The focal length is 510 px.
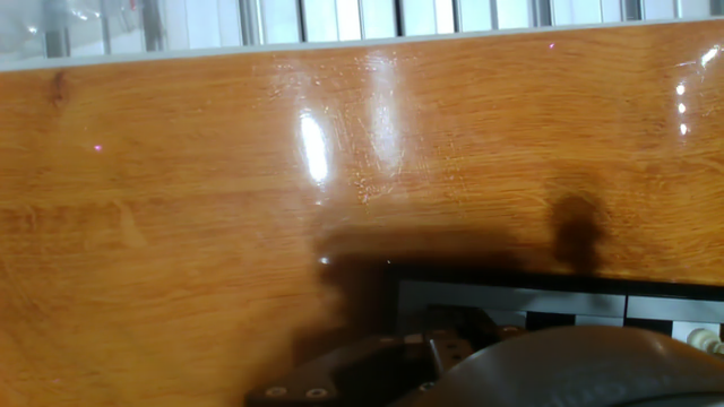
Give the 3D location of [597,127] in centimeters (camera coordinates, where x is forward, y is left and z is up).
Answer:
(24.9, -11.1, 3.8)

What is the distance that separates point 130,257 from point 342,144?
0.111 metres

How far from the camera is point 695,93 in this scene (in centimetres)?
25.1

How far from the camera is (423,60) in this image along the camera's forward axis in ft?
0.801

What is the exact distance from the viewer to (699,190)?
0.252 metres

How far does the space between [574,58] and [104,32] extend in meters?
0.221

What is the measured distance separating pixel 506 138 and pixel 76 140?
0.659 feet

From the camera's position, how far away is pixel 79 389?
0.782 ft

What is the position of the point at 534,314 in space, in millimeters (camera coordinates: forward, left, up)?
(234, -75, -50)

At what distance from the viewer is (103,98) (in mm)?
237

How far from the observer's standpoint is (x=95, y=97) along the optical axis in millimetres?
237

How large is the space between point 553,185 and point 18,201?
251 millimetres

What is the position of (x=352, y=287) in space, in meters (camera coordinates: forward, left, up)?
(0.244, 0.008, -0.039)

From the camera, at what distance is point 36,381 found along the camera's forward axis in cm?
23.7

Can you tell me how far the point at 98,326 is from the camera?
0.782 feet

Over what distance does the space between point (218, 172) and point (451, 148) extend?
0.111 metres

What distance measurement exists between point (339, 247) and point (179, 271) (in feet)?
0.248

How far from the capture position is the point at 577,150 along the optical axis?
0.814 ft
